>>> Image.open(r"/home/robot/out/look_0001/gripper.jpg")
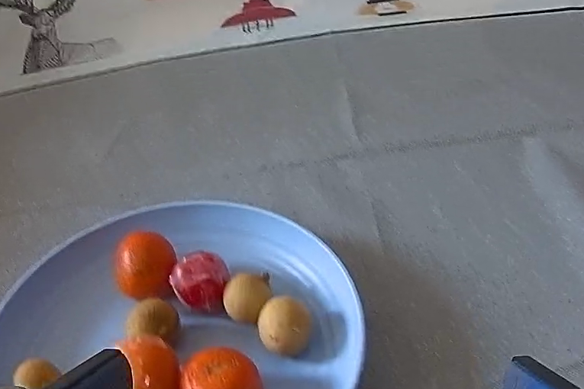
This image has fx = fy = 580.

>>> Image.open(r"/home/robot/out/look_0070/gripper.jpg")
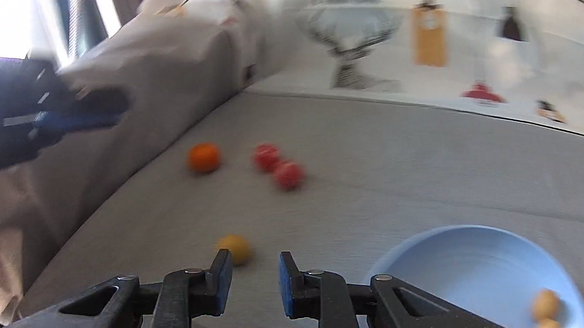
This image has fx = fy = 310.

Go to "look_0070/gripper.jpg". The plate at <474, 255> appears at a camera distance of 20.4 centimetres.
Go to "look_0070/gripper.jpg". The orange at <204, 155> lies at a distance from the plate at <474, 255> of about 31.1 centimetres.
